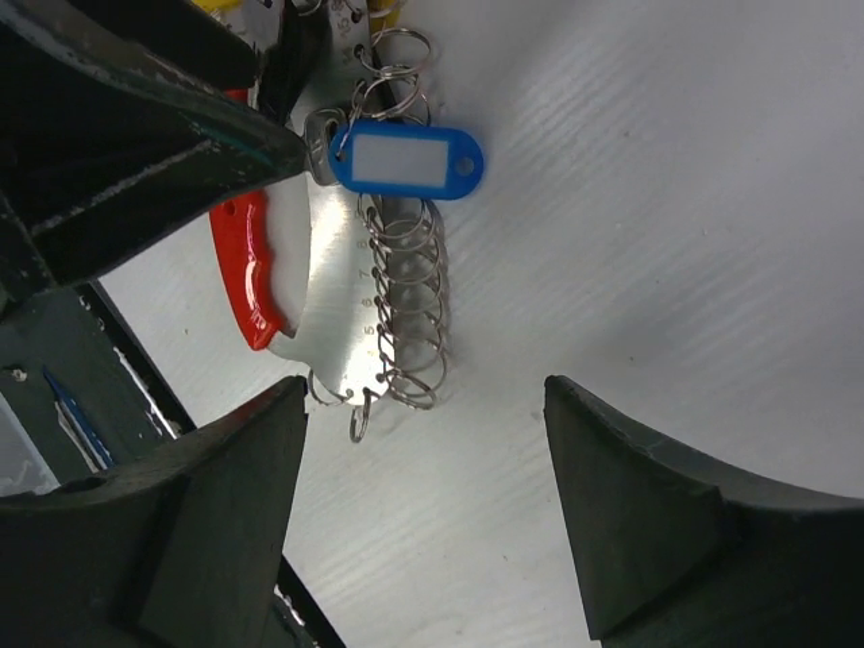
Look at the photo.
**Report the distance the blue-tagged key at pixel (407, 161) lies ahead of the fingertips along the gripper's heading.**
6.2 centimeters

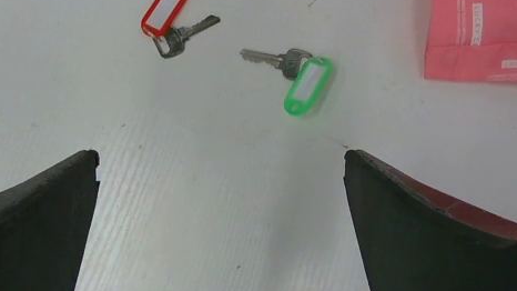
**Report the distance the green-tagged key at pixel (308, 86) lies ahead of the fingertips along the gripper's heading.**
11.8 centimeters

